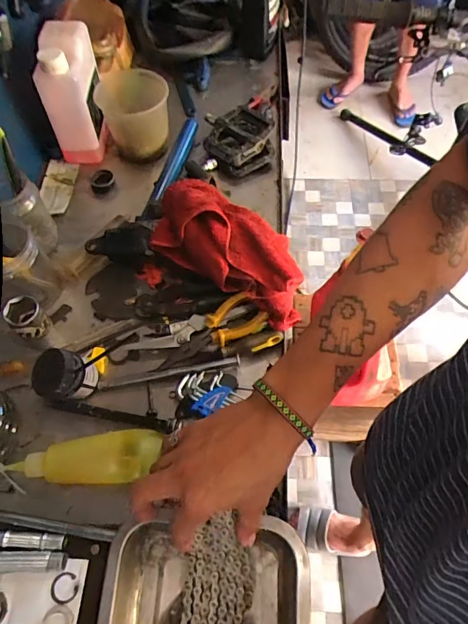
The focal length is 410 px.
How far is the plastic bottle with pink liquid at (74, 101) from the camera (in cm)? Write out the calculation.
Edge pixels: (58, 20), (77, 164)
True size ≈ 23.4 cm
Apparent size = √((77 - 58)² + (164 - 20)²) = 145 px
Distance from the camera = focal length · true size / apparent size = 410 · 23.4 / 145 = 66.2 cm
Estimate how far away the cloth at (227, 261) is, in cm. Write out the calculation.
Edge pixels: (161, 203), (296, 291)
True size ≈ 20.9 cm
Apparent size = √((296 - 161)² + (291 - 203)²) = 161 px
Distance from the camera = focal length · true size / apparent size = 410 · 20.9 / 161 = 53.2 cm
